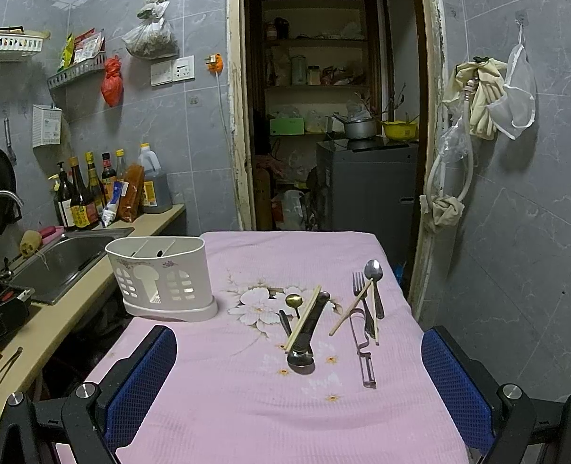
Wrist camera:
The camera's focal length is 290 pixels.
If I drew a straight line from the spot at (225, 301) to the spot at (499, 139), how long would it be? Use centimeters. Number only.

88.3

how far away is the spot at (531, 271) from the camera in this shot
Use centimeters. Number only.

56.6

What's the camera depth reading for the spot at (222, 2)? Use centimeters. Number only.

76.3

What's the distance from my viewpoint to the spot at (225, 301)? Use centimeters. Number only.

50.5

